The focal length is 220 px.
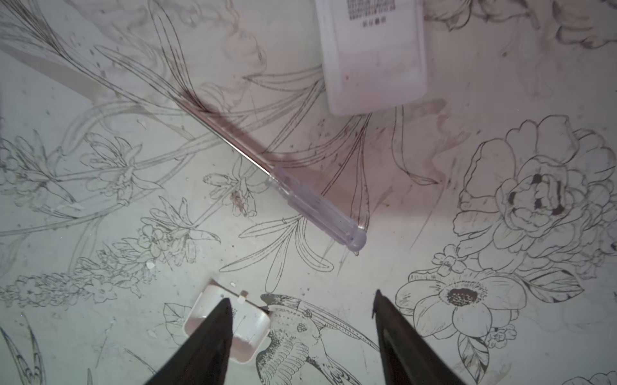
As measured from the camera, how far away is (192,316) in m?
0.164

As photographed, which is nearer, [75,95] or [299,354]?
[75,95]

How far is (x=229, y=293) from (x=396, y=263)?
0.407 ft

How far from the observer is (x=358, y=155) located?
0.142 metres

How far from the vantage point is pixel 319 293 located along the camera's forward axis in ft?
0.532

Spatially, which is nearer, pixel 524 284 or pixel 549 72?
pixel 549 72

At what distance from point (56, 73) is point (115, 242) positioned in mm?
104

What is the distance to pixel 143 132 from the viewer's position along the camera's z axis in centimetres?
13.7

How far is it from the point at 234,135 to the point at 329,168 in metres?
0.065

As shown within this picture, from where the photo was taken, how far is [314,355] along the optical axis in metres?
0.173

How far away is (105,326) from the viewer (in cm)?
16.6

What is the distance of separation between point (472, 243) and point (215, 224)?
0.599ft

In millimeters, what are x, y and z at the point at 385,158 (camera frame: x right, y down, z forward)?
(54, -18, 143)

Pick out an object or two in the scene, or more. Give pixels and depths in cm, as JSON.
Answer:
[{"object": "thin screwdriver", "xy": [283, 182], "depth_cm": 14.5}]

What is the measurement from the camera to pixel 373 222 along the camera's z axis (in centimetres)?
15.1

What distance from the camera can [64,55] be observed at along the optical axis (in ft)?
0.420

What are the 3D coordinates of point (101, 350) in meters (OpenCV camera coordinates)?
(-0.158, 0.120, 0.170)

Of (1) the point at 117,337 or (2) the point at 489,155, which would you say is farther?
(1) the point at 117,337
